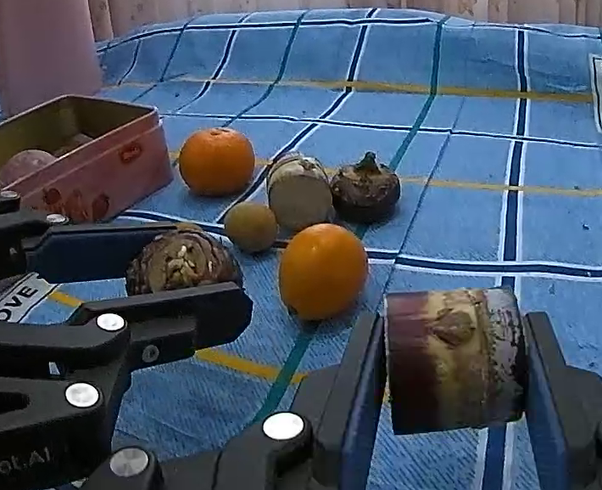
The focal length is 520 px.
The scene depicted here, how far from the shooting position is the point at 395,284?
8.76 inches

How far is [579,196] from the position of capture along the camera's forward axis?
257mm

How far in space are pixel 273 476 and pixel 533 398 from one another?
0.052 m

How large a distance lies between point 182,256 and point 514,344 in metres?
0.101

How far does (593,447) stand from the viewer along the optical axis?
0.068 meters

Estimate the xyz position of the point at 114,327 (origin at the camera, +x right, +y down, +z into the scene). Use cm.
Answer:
(-4.6, 2.0, 12.0)

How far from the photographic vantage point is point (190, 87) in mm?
524

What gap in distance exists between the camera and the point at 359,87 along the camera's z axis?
45.1cm

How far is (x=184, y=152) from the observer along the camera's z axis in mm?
312

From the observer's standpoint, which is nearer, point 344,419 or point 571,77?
point 344,419

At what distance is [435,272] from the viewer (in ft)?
0.735

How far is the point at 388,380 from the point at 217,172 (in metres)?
0.220

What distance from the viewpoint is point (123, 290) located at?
24.3cm

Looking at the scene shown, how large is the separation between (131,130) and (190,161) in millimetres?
45

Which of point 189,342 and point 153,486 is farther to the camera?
point 189,342

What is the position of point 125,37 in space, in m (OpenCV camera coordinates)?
(-0.251, -0.263, 0.637)

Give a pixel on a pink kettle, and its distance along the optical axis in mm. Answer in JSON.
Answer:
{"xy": [22, 14], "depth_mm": 496}

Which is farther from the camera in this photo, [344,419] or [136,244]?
[136,244]
